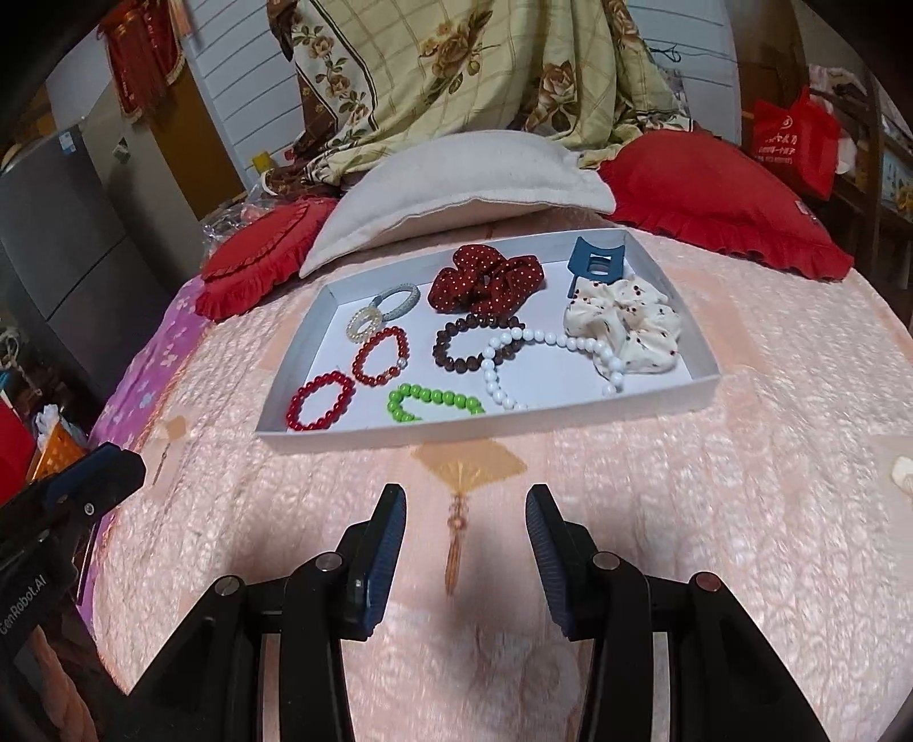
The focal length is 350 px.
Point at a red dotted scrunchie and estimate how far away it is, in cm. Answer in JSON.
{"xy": [461, 287], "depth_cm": 28.7}
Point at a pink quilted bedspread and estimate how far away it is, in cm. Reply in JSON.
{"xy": [648, 490], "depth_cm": 17.9}
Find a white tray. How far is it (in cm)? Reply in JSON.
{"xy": [559, 382], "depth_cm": 24.0}
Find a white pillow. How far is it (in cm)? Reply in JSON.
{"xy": [455, 181], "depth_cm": 35.4}
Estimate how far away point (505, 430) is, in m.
0.219
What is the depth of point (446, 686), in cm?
13.9
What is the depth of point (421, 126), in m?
0.683
